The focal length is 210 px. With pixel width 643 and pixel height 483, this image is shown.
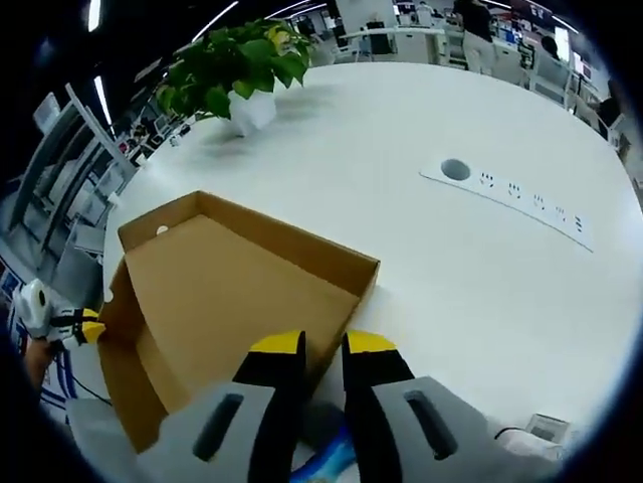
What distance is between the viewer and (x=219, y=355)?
12.2 centimetres

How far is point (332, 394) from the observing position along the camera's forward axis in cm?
13.1

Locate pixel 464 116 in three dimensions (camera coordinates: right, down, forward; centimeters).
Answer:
(25.9, -22.1, 27.4)

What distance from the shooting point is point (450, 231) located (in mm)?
186

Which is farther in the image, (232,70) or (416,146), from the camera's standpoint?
(232,70)

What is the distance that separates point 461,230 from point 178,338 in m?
0.278

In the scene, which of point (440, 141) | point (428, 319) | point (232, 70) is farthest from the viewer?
point (232, 70)

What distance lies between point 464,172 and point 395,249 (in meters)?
0.145

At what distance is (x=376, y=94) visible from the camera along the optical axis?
0.391m

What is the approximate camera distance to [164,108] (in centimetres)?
32.9

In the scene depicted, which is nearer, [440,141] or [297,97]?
[440,141]

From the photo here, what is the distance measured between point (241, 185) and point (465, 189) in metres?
0.335

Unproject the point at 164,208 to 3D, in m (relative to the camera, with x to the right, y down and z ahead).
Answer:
(-0.237, -0.043, 0.250)

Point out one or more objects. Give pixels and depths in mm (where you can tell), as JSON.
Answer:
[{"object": "power strip", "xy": [517, 198]}, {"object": "potted plant", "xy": [236, 70], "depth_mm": 290}]

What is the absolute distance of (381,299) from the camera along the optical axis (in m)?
0.176

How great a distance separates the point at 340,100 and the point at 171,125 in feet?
17.424

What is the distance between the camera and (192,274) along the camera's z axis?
0.191m

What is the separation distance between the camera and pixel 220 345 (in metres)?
0.130
